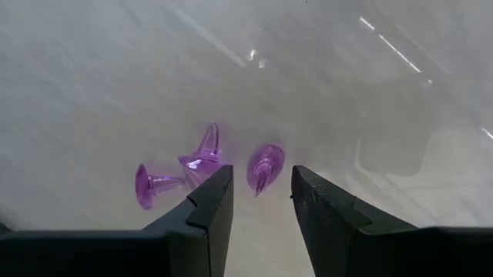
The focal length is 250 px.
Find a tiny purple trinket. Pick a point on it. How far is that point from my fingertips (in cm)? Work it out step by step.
Where the fingertips would meet: at (269, 179), depth ≈ 10.9 cm
Tiny purple trinket: at (266, 161), depth ≈ 11.5 cm
Ahead = object depth - fingertip depth = 11.5 - 10.9 = 0.6 cm
Right of the fingertips ≈ -0.1 cm
Down from the fingertips ≈ -0.7 cm
Straight-line distance = √(ahead² + right² + down²) = √(0.6² + (-0.1)² + (-0.7)²) = 0.9 cm
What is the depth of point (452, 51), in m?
0.089
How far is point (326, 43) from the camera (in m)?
0.096
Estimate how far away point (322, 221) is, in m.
0.077
